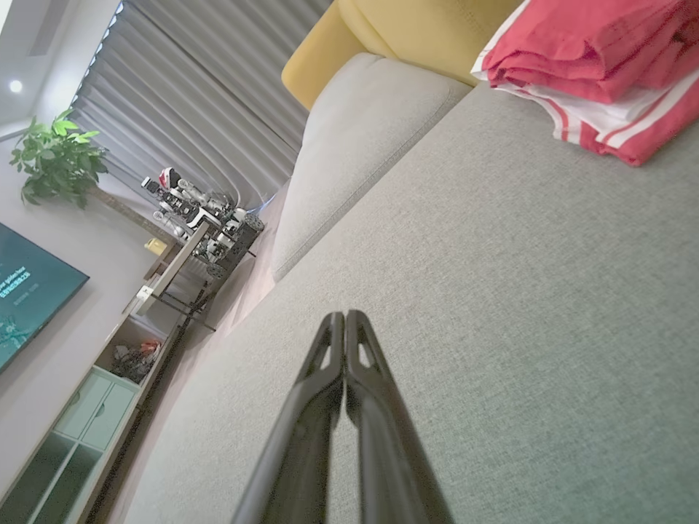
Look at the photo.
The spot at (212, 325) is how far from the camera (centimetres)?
247 centimetres.
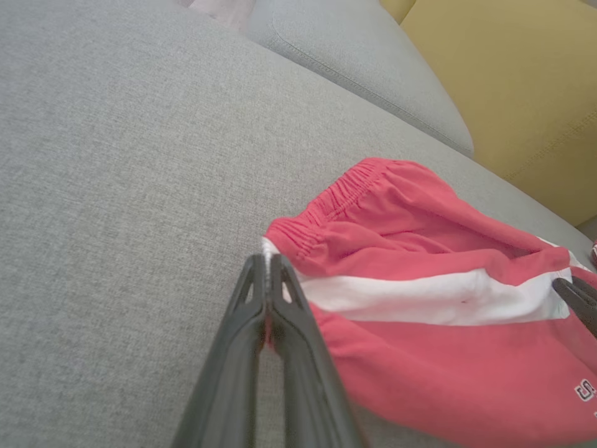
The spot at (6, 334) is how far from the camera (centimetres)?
10 centimetres.
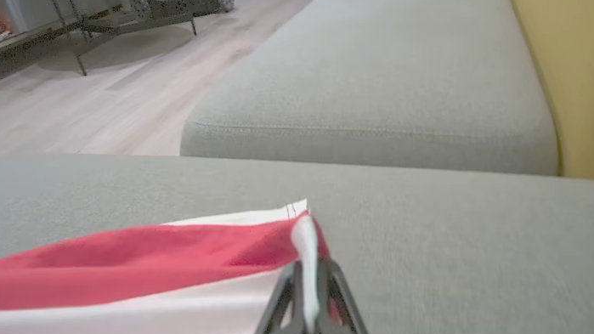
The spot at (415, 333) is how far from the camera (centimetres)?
24 centimetres.
